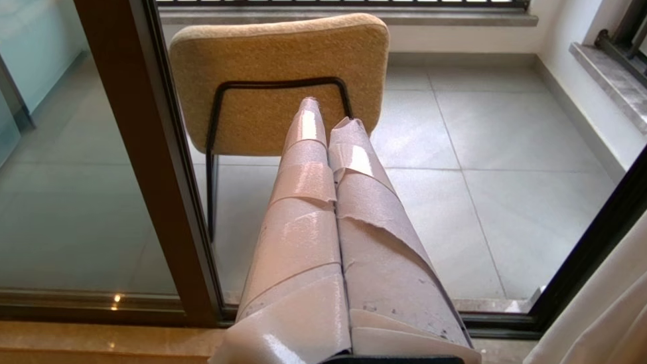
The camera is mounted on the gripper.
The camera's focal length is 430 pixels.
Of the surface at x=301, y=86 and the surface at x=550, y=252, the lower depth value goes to the surface at x=301, y=86.
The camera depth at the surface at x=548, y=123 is 2156 mm.
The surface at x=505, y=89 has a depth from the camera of 2358 mm.
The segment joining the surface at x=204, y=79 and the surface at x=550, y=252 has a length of 1340 mm.
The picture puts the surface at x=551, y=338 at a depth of 1108 mm.
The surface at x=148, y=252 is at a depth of 1093 mm.
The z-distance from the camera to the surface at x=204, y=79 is 1096 mm.
